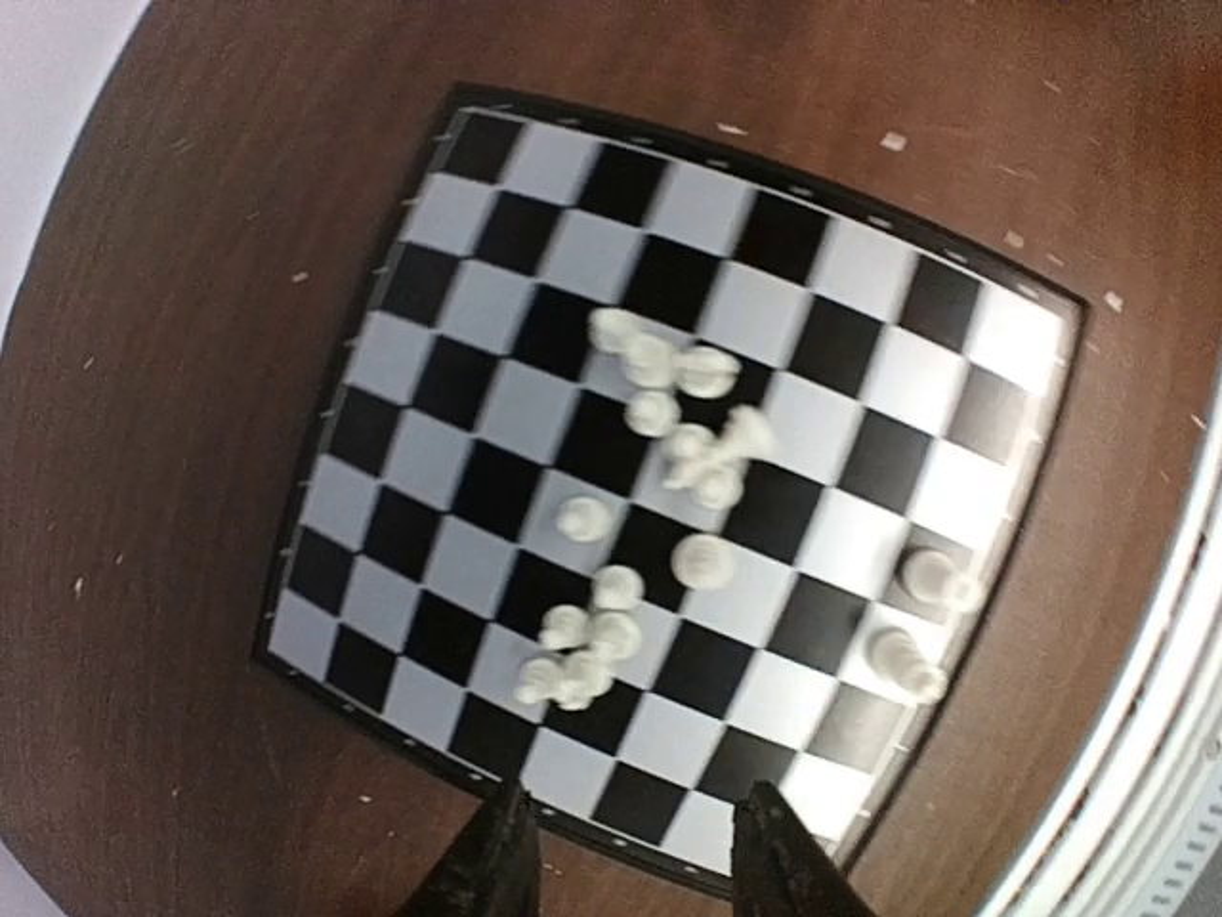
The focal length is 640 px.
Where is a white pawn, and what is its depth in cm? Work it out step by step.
Pixel: (583, 516)
Edge pixels: (556, 519), (610, 519)
Span in the image = 610 - 556 = 54 px
Real span ~ 1.9 cm
Depth = focal length * real span / span in the image = 640 * 1.9 / 54 = 22.5 cm
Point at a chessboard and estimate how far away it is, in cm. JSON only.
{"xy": [905, 358], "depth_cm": 21.4}
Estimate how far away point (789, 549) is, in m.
0.221
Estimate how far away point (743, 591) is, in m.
0.224
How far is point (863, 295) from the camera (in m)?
0.216
